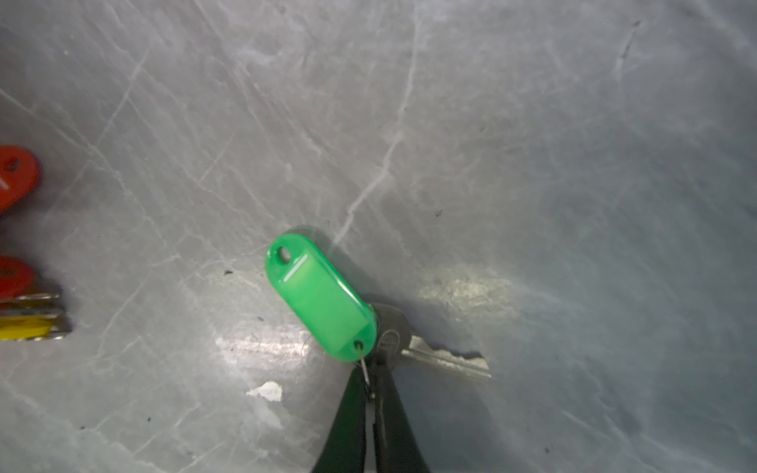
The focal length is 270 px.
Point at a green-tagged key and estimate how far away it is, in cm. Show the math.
Position in the image: (335, 314)
Edge pixels: (272, 243), (368, 352)
Size in the image = √((368 − 272)² + (352 − 243)²) = 145 px
Actual size ≈ 5.0 cm
Depth = focal length × actual size ÷ size in the image = 270 × 5.0 ÷ 145 = 9.3 cm
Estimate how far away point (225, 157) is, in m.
0.097
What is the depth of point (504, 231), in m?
0.093
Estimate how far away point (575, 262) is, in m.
0.092
